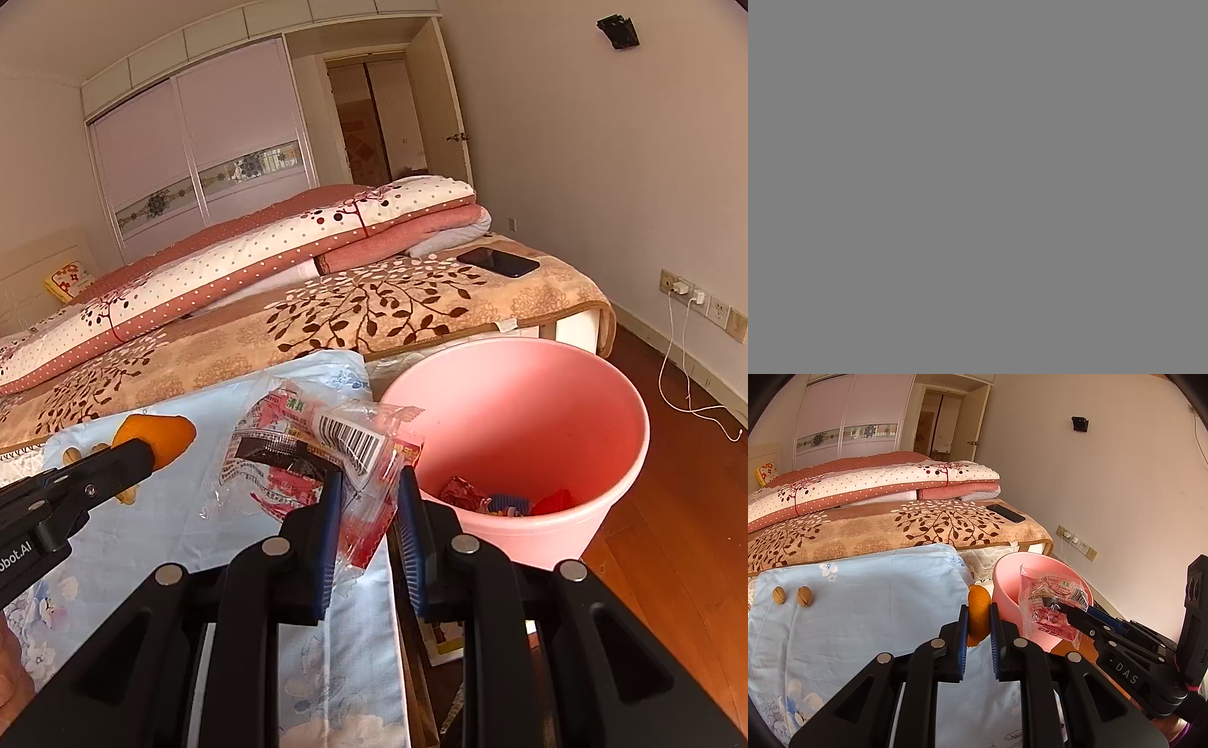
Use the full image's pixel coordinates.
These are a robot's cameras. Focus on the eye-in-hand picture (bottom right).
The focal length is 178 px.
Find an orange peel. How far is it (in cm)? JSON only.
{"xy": [978, 609], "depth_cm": 10.9}
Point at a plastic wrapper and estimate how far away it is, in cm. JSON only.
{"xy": [1052, 604], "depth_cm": 15.4}
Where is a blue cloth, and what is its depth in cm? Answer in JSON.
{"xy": [863, 604], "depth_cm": 24.7}
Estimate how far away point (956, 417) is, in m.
2.616
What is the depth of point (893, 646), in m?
0.205
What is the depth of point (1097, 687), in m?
0.044
